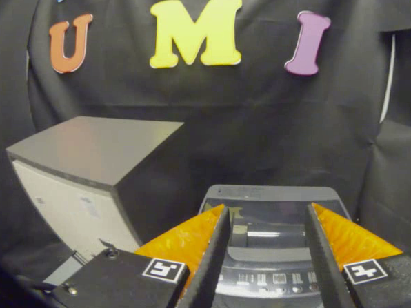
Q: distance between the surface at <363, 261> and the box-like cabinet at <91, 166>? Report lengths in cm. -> 36.8 centimetres.
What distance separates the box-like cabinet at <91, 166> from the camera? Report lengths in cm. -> 33.2 centimetres.
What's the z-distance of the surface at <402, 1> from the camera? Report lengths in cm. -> 32.6 centimetres.
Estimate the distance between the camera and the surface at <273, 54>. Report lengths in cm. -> 69.2 centimetres.
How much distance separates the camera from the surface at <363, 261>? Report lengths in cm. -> 6.4 centimetres.
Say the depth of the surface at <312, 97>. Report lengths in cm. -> 74.5 centimetres.
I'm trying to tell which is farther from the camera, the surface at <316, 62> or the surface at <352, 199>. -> The surface at <352, 199>.
